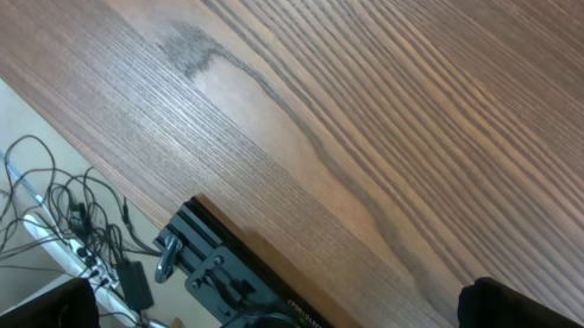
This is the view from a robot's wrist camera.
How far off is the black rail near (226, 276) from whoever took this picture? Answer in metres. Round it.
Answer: Approximately 0.35 metres
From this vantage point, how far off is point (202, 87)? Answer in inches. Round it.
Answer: Approximately 13 inches
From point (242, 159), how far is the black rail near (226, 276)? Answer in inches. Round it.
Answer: Approximately 4 inches
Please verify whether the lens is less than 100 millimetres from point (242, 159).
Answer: Nope
